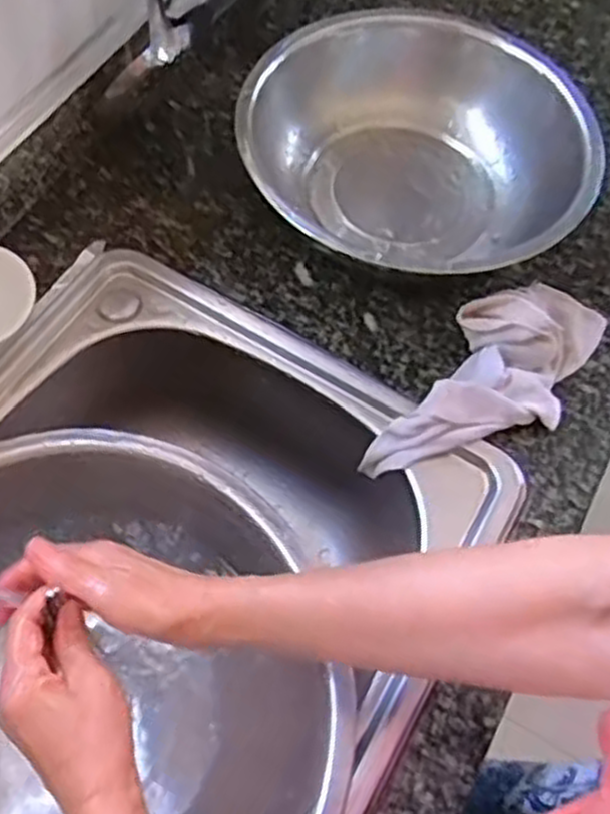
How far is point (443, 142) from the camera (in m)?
0.605
